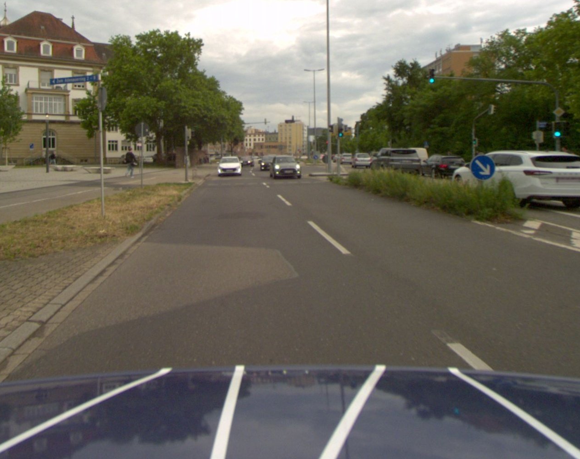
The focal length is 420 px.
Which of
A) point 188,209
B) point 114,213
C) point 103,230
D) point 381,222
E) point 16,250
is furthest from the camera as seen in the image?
point 188,209

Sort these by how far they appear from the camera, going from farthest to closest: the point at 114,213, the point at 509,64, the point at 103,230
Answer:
the point at 509,64
the point at 114,213
the point at 103,230

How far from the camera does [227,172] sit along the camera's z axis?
30.0 meters

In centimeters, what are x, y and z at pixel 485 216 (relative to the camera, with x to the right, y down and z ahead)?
(395, -34, 925)

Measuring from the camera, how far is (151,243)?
7.88 meters

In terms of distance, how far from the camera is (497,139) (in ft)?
175

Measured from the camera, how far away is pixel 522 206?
10.9 meters

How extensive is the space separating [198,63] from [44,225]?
137ft

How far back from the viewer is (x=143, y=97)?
41.1 meters

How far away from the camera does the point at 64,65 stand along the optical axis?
2071 inches

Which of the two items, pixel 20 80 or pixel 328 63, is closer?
pixel 328 63

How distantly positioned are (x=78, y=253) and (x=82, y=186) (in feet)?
44.4

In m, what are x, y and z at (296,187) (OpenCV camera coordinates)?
(0.15, -1.94, 19.08)

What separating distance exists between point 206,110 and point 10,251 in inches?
1538

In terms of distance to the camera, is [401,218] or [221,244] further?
[401,218]

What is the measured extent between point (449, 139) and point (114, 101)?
43034 millimetres

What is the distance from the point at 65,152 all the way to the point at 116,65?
55.4ft

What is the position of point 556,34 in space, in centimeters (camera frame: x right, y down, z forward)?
(1499, -1121, 2421)

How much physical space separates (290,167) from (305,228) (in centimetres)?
1712

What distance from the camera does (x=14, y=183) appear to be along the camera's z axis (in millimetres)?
19400

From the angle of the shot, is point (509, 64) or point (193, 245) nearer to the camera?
point (193, 245)

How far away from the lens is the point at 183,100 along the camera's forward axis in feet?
135

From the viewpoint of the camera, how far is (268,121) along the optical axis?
57504 millimetres
